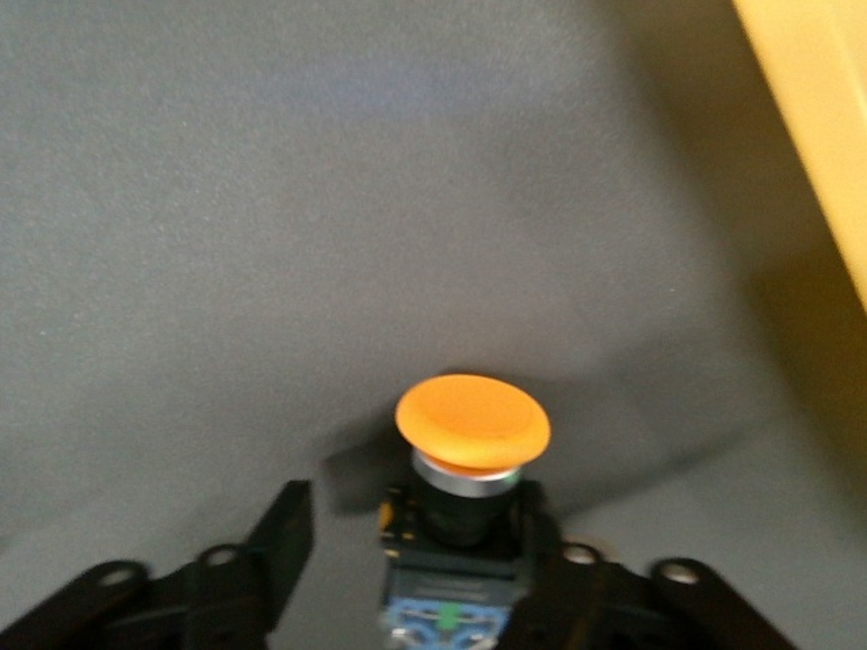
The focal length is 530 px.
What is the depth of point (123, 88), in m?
0.131
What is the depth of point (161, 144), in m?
0.135
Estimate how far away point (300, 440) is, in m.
0.160
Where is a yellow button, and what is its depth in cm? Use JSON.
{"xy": [477, 425], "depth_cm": 12.9}
